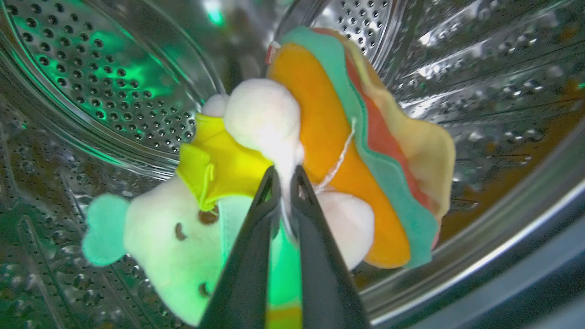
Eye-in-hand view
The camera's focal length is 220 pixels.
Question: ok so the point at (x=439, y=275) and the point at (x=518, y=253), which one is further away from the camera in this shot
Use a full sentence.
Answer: Between the point at (x=439, y=275) and the point at (x=518, y=253), the greater distance from the camera belongs to the point at (x=439, y=275).

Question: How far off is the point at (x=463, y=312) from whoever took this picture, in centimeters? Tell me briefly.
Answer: The point at (x=463, y=312) is at a depth of 11.3 centimeters.

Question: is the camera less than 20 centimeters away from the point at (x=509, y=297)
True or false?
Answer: True

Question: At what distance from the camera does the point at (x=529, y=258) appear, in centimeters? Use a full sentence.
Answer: Seen from the camera, the point at (x=529, y=258) lies at a depth of 10.5 centimeters.

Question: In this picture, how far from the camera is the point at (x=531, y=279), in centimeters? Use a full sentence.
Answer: The distance between the lens and the point at (x=531, y=279) is 10.1 centimeters.

